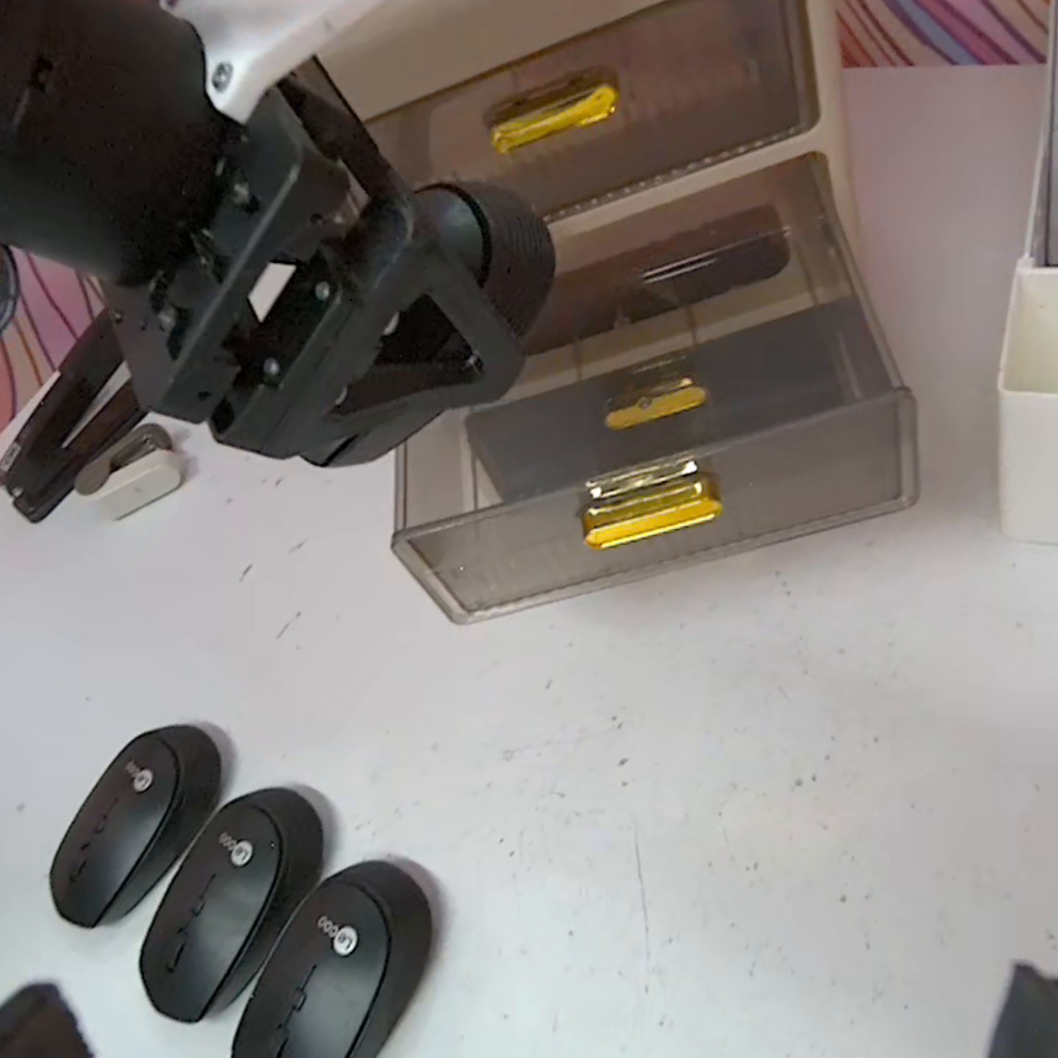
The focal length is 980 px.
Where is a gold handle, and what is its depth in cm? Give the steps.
Location: (573, 102)
Opposite edges: (489, 133), (617, 88)
Span in pixels = sqrt((617 - 489)^2 + (133 - 88)^2) = 136 px
Physical span: about 5.2 cm
Distance from the camera = focal length * physical span / span in pixels = 980 * 5.2 / 136 = 37.5 cm
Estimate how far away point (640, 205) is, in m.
0.412
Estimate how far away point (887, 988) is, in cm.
34.7
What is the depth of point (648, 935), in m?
0.384
